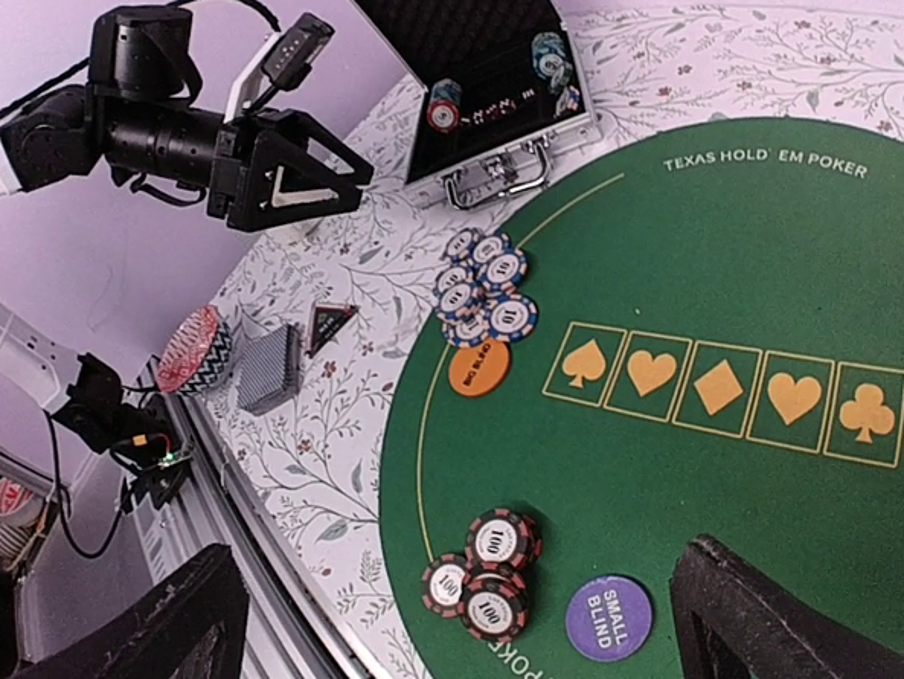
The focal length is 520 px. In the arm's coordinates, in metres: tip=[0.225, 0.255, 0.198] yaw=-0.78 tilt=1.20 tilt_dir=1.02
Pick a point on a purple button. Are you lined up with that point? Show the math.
Purple button: at (610, 614)
Where the gripper would land if lowered vertically: (650, 617)
Error right in the picture: about -0.020 m
Error up in the picture: about 0.006 m
Picture right, in the arm's axes = (cos(yaw), sin(yaw)) = (cos(-0.78), sin(-0.78)) = (0.711, -0.703)
Picture up, in the arm's axes = (-sin(yaw), cos(yaw)) = (0.703, 0.711)
Move = error right * picture right + error up * picture up = -0.020 * (0.711, -0.703) + 0.006 * (0.703, 0.711) = (-0.010, 0.018) m
Target = tip + move = (0.225, 0.255) + (-0.010, 0.018) = (0.215, 0.273) m
Distance to move = sqrt((-0.010)^2 + 0.018^2) = 0.021 m
Lined up (within 0.02 m)? 0.021 >= 0.02, so no
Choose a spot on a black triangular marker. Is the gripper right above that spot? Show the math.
Black triangular marker: at (330, 319)
Where the gripper would land if lowered vertically: (650, 617)
Error right in the picture: about -0.248 m
Error up in the picture: about 0.299 m
Picture right, in the arm's axes = (cos(yaw), sin(yaw)) = (cos(-0.78), sin(-0.78)) = (0.711, -0.703)
Picture up, in the arm's axes = (-sin(yaw), cos(yaw)) = (0.703, 0.711)
Move = error right * picture right + error up * picture up = -0.248 * (0.711, -0.703) + 0.299 * (0.703, 0.711) = (0.034, 0.387) m
Target = tip + move = (0.225, 0.255) + (0.034, 0.387) = (0.259, 0.642) m
Distance to move = sqrt(0.034^2 + 0.387^2) = 0.388 m
Lined up (within 0.02 m)? 0.388 >= 0.02, so no
